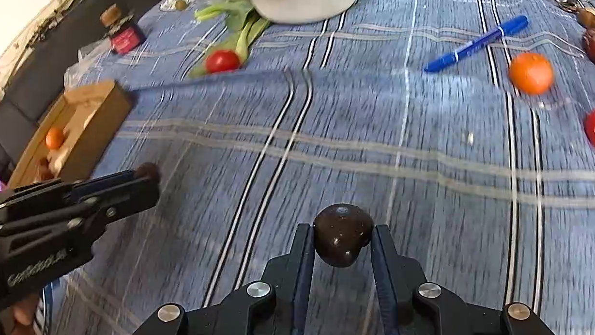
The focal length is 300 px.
(1) Sorting items by how far they are from the camera, closest first, does the smooth dark brown fruit located at column 342, row 226 come after the blue pen located at column 511, row 27?
Solution: no
(2) From the camera's view, which of the two is not the leftmost: the blue pen located at column 511, row 27 or the tomato located at column 221, row 60?
Solution: the blue pen
(3) If rows were numbered upward starting from the bottom edge, which of the smooth dark brown fruit located at column 342, row 226 or the blue pen located at column 511, row 27 would be in a higher-numbered row?
Solution: the blue pen
(4) Scanning upward from the bottom edge of the image, which of the blue pen located at column 511, row 27 or the smooth dark brown fruit located at column 342, row 226 do you hit last?
Solution: the blue pen
(5) If something is placed just left of the tomato located at column 221, row 60 in the picture, is it on the side of the tomato located at column 221, row 60 that faces the smooth dark brown fruit located at column 342, row 226?
Solution: no
(6) If this image were shown on a transparent display and viewed from its back, is the blue pen located at column 511, row 27 to the left or right of the smooth dark brown fruit located at column 342, row 226?
Solution: left
